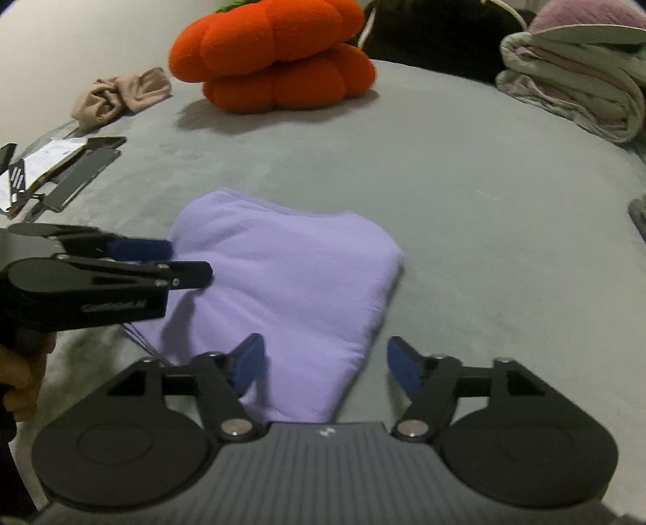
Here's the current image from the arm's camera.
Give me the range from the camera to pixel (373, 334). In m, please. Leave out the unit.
0.189
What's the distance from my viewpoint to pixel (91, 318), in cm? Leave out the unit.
9.6
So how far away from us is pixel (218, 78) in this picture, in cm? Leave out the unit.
46.7
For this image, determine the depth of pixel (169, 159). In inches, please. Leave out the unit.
15.1
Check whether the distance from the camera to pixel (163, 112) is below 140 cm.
Yep.
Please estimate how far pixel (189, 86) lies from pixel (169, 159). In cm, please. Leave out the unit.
59.5
